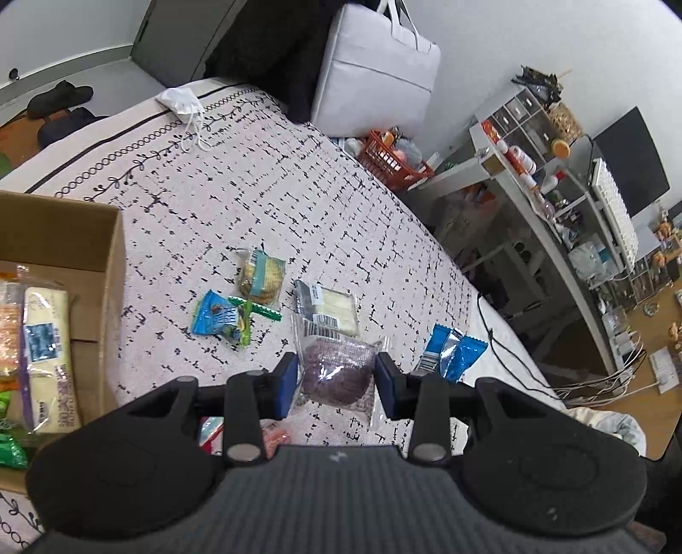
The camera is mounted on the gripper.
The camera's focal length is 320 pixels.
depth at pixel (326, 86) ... 51.0 cm
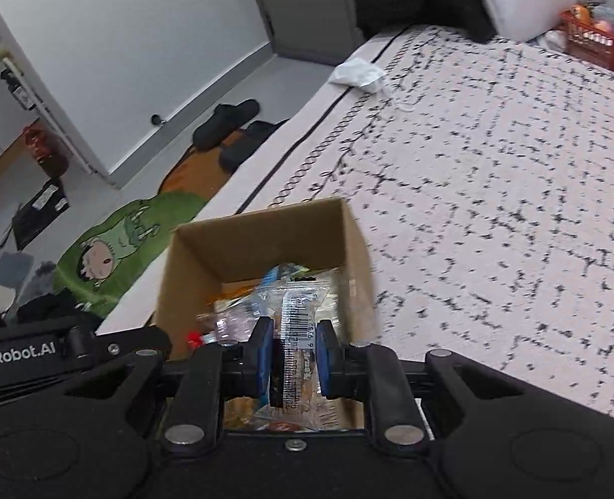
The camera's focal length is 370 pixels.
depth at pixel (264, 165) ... 45.2 cm
